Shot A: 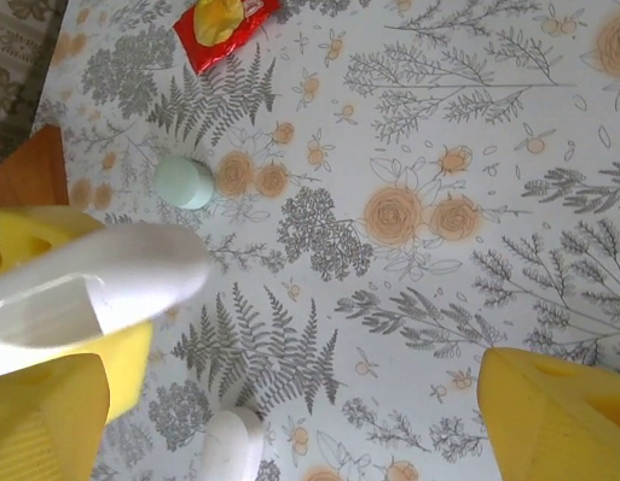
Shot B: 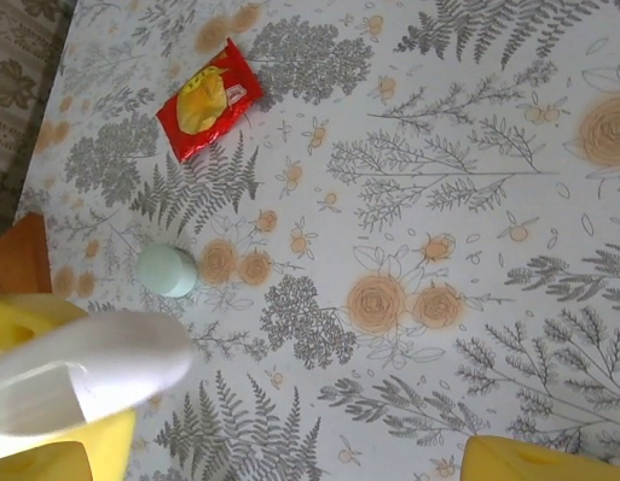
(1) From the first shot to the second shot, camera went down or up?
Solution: up
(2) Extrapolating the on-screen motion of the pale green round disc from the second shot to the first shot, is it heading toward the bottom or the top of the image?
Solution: the top
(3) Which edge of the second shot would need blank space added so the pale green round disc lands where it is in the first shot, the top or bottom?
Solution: bottom
